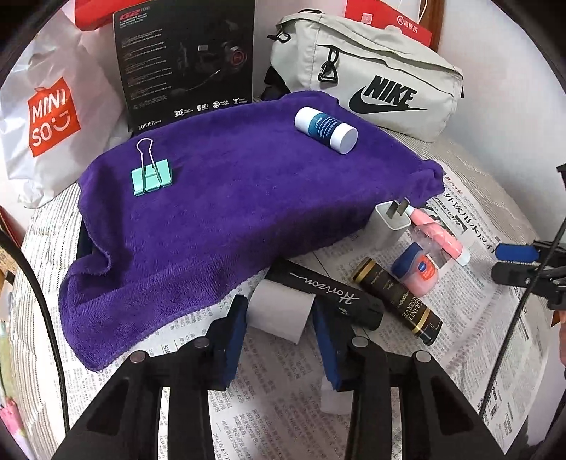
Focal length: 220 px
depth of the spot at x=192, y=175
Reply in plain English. Close to 19.8 cm.
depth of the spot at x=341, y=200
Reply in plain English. Close to 13.8 cm.
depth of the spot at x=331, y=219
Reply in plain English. Close to 13.6 cm.
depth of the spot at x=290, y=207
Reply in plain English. Close to 17.7 cm.
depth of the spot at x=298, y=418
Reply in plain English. Close to 9.3 cm.
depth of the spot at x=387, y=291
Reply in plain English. Close to 13.2 cm.
